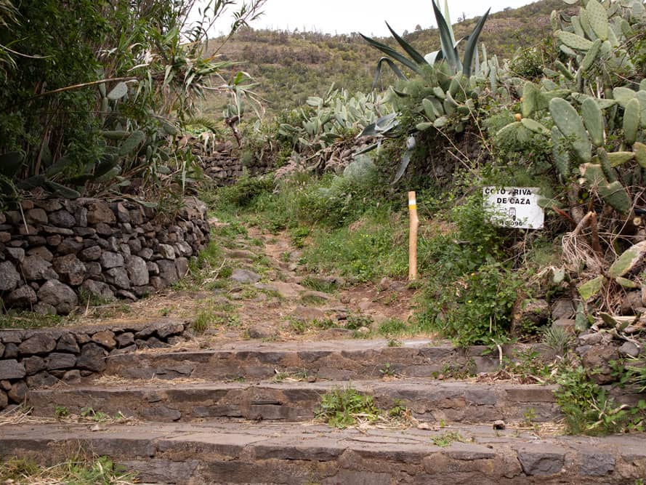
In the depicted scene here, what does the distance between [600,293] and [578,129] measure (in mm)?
1366

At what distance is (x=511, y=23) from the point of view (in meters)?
24.3

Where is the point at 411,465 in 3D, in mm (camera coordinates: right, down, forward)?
(514, 1289, 3499)

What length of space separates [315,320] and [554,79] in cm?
384

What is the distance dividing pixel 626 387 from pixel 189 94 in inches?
221

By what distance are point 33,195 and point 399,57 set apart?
16.3 ft

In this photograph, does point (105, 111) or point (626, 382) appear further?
point (105, 111)

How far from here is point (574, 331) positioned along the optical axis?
4.50m

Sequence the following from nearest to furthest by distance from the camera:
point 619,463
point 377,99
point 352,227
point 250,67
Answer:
point 619,463, point 352,227, point 377,99, point 250,67

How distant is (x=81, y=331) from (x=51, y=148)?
88.4 inches

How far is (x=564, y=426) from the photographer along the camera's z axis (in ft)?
12.7

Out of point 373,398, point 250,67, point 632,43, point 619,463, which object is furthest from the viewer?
point 250,67

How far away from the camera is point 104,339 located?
5.31 metres

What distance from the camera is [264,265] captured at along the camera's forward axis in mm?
8642

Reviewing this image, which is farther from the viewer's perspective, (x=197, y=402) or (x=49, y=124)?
(x=49, y=124)

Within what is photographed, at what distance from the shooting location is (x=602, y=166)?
188 inches

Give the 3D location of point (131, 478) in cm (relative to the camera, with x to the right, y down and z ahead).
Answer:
(-121, 149, 385)

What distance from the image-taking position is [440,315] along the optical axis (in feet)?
18.4

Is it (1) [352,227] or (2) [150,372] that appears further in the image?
(1) [352,227]

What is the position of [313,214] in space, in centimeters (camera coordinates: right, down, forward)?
(-16, -47, 1031)

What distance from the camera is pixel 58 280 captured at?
19.7ft

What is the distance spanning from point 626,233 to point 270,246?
19.8 feet

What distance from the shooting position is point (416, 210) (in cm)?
787
